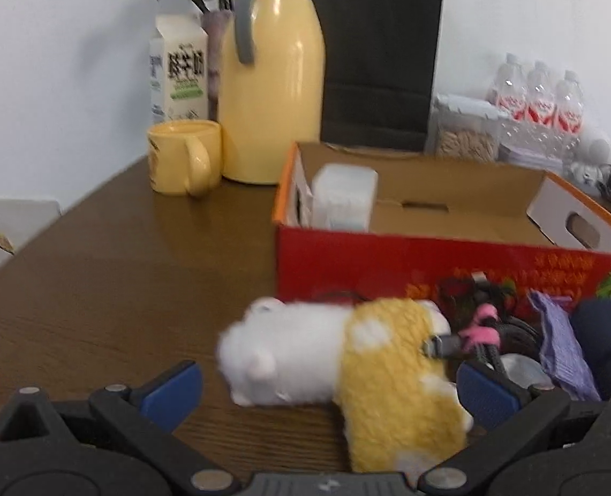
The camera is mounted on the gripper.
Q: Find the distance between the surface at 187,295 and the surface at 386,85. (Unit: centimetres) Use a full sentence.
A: The actual distance between the surface at 187,295 and the surface at 386,85 is close to 44.7 cm.
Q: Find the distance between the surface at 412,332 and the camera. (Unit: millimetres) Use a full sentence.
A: Looking through the camera, the surface at 412,332 is about 184 mm away.
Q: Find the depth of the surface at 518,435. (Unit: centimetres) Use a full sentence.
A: From where the picture was taken, the surface at 518,435 is about 6.7 cm away.
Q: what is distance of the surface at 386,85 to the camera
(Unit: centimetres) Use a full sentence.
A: From the lens, the surface at 386,85 is about 56.9 cm away.
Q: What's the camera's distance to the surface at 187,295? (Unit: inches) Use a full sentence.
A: The surface at 187,295 lies at roughly 11.8 in from the camera.
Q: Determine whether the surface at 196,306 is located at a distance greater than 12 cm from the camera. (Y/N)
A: Y
